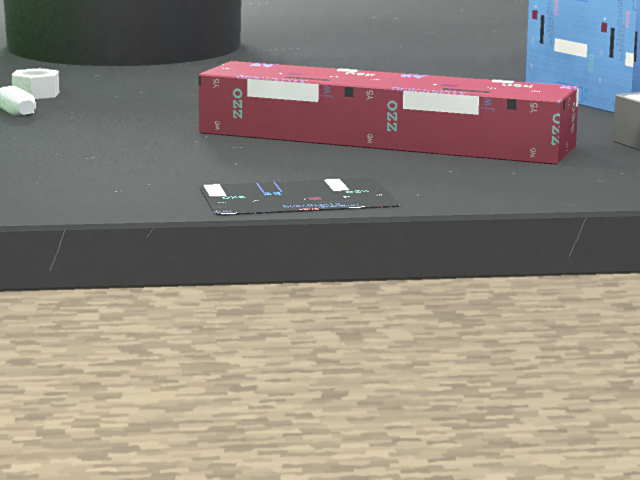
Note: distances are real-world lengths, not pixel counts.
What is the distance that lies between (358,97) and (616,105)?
0.139 m

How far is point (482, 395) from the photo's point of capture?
119.63 inches

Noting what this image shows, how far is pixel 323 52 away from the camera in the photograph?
3.867ft

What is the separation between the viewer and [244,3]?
55.64 inches

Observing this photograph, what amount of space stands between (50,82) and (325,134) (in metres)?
0.206

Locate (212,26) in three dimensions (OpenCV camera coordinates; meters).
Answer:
(-0.073, -0.145, 1.145)

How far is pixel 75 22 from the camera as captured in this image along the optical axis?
111.5 centimetres

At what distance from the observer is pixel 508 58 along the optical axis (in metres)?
1.160

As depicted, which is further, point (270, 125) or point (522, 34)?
point (522, 34)

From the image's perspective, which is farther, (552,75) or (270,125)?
(552,75)

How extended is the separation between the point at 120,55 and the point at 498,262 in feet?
1.423

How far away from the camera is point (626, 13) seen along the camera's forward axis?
960 millimetres

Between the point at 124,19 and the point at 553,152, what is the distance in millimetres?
372

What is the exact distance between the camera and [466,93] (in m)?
0.862

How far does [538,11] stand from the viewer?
1020mm

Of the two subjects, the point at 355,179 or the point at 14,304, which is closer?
the point at 355,179

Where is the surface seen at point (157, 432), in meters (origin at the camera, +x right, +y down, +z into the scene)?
(-0.276, 0.327, 2.862)
